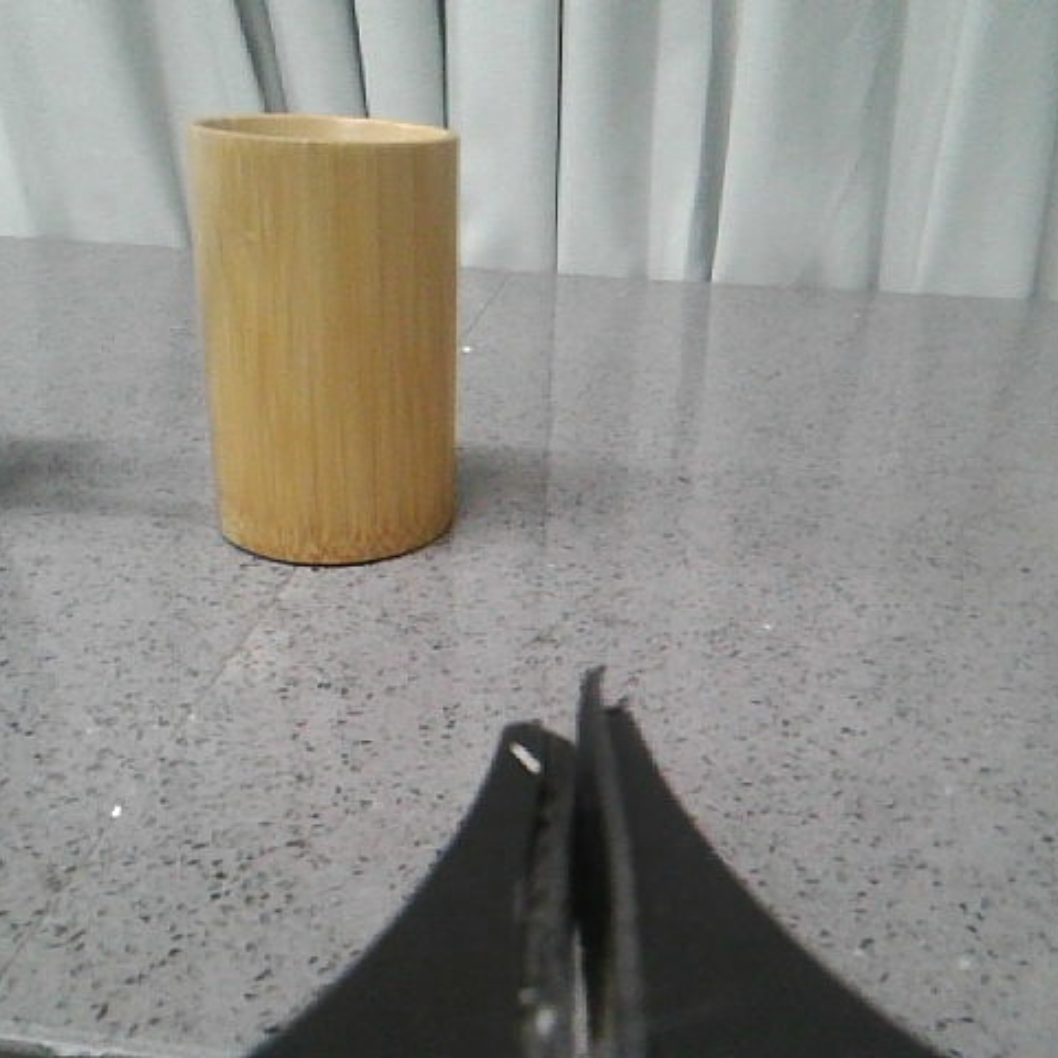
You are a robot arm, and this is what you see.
50mm: is the cup at pixel column 320, row 214 wider than that? Reply YES or NO. YES
how long is the thing, the cup at pixel column 320, row 214
(Unit: millimeters) about 149mm
